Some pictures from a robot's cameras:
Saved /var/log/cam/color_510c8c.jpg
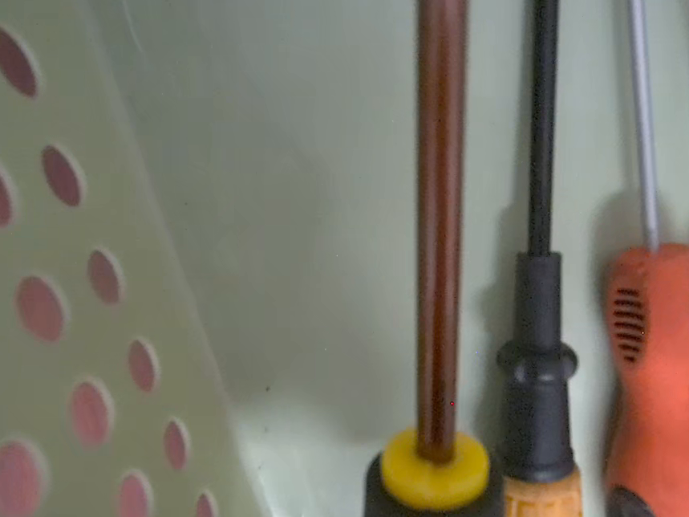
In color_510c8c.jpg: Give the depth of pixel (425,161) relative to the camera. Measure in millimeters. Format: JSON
{"value_mm": 58}

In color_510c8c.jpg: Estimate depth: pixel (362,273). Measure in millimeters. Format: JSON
{"value_mm": 111}

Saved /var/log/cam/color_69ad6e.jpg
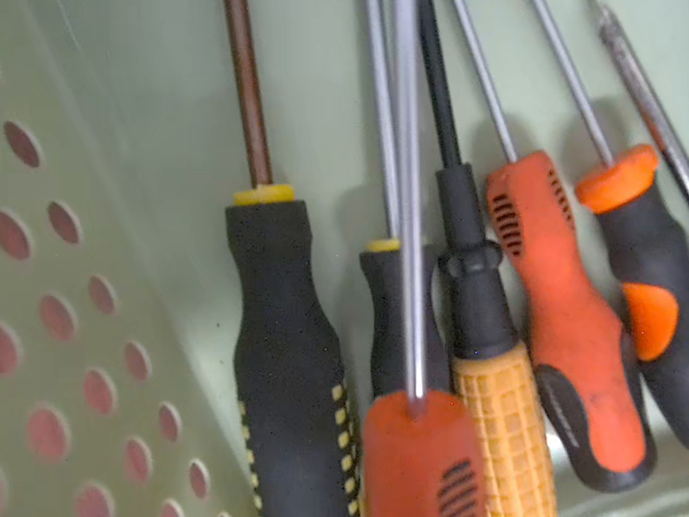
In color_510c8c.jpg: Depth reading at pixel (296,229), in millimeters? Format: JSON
{"value_mm": 111}

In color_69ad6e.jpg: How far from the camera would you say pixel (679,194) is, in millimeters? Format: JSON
{"value_mm": 133}

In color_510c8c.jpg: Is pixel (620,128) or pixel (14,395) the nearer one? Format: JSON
{"value": "pixel (14,395)"}

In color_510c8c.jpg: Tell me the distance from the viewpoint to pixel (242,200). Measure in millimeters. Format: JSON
{"value_mm": 111}

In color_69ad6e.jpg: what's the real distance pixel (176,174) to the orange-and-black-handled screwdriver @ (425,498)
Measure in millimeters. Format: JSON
{"value_mm": 97}

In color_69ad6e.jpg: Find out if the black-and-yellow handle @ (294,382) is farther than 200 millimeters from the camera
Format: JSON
{"value": false}

